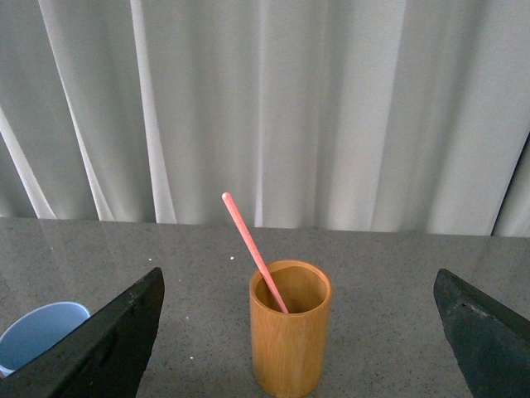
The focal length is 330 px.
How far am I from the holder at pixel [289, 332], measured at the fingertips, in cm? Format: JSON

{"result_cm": 22.3}

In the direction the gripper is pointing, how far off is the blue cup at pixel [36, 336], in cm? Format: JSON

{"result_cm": 14.2}

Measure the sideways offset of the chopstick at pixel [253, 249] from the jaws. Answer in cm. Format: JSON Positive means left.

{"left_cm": 2.1}

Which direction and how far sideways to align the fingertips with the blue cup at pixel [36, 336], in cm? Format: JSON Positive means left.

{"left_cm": 24.1}

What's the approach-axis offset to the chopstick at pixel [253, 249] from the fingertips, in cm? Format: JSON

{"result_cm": 18.9}

